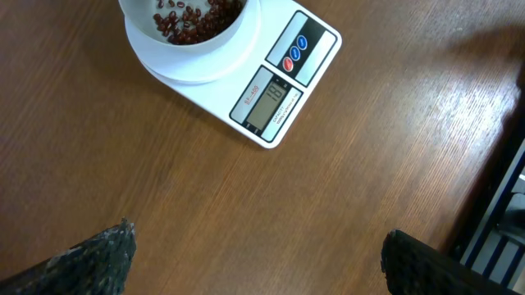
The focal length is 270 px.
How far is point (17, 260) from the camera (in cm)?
30.7
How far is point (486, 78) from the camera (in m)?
0.305
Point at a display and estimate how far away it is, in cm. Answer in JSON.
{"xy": [274, 94], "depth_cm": 29.1}
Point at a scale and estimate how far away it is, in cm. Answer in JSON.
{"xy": [250, 81], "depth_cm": 28.9}
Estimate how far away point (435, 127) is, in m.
0.304
